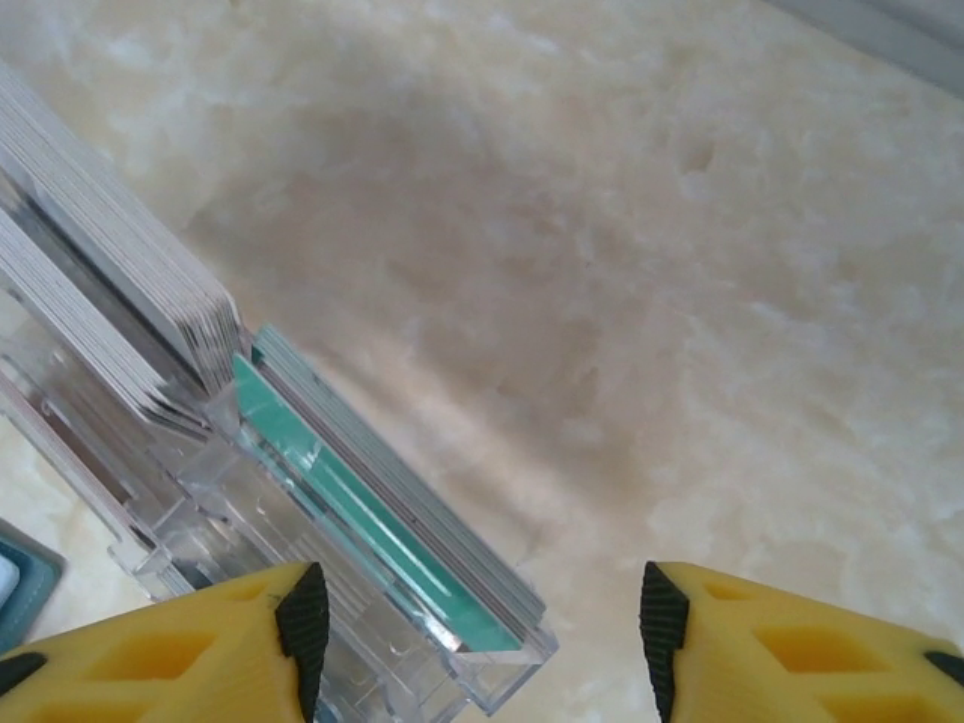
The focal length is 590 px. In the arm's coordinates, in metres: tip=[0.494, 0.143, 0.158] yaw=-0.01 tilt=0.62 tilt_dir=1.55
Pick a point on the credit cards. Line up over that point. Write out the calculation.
Credit cards: pixel (362, 497)
Going straight down, the gripper lands at: (484, 561)
Error right in the image ≈ -0.026 m
Error up in the image ≈ 0.013 m
Image right, in the arm's axes = (cos(yaw), sin(yaw)) = (cos(-0.01), sin(-0.01)) = (1.000, -0.010)
Image up, in the arm's axes = (-sin(yaw), cos(yaw)) = (0.010, 1.000)
Move = error right · image right + error up · image up = -0.026 · (1.000, -0.010) + 0.013 · (0.010, 1.000) = (-0.026, 0.013) m
Goal = tip + move = (0.494, 0.143) + (-0.026, 0.013) = (0.468, 0.156) m
Distance to move = √((-0.026)² + 0.013²) = 0.029 m
Lined up before the move (within 0.02 m)? 0.029 ≥ 0.02, so no
